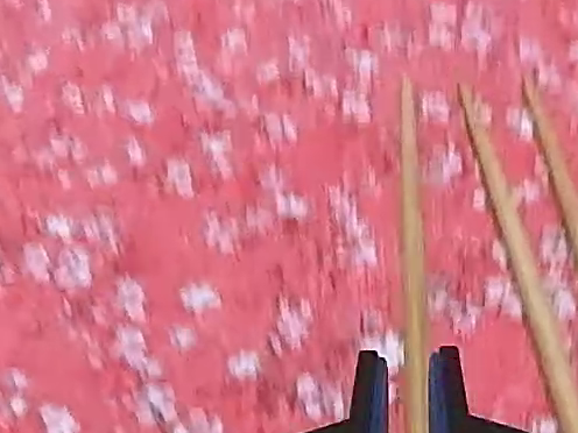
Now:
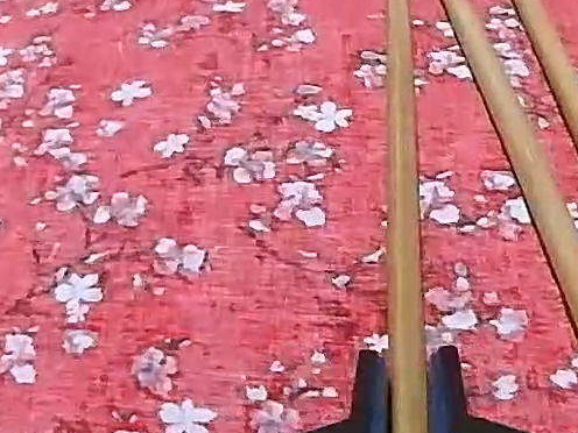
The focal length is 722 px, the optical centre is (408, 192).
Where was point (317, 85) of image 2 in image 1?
[381, 313]
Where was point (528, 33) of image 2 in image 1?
[577, 265]
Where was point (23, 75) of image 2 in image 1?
[88, 254]
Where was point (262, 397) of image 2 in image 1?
out of view
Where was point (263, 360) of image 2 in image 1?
out of view
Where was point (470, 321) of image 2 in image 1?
out of view
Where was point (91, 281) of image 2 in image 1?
out of view
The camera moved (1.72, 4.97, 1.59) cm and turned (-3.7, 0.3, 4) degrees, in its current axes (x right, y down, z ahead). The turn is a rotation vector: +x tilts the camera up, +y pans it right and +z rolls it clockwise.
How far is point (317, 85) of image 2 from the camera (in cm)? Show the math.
Match in image 1: (381, 313)
Lens distortion: small
Corrected for the turn = (381, 313) rotated by (3.7, -0.3, -4) degrees = (384, 267)
Parallax in y = 267 - 85 = 182 px
Pixels from centre = 267 - 192 = 75 px
Depth = (focal length * move down - pixels from centre * move ahead) / parallax = (722 * 4.97 - 75 * 1.59) / 182 = (3588.34 - 119.25) / 182 = 3469.09 / 182 = 19.1 cm
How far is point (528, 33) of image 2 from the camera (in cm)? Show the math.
Match in image 1: (577, 265)
Lens distortion: small
Corrected for the turn = (577, 265) rotated by (3.7, -0.3, -4) degrees = (575, 206)
Parallax in y = 206 - 33 = 173 px
Pixels from centre = 206 - 192 = 14 px
Depth = (focal length * move down - pixels from centre * move ahead) / parallax = (722 * 4.97 - 14 * 1.59) / 173 = (3588.34 - 22.26) / 173 = 3566.08 / 173 = 20.6 cm
